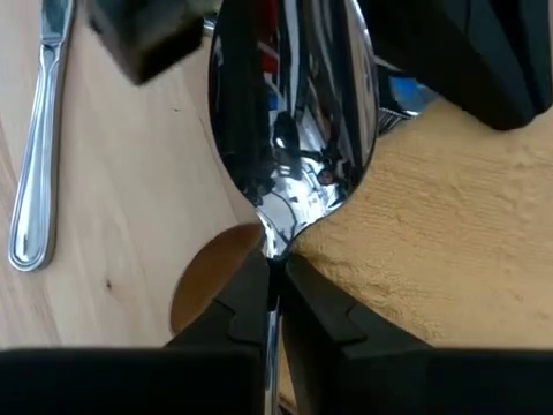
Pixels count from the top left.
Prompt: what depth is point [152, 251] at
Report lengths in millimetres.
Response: 164 millimetres.

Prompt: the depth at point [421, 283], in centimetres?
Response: 14.4 centimetres.

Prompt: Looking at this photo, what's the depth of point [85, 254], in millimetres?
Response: 164 millimetres.

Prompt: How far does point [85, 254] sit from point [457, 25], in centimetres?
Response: 16.4 centimetres.

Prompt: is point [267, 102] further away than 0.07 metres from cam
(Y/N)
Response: Y.

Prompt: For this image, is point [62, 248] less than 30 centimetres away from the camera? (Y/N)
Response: Y.

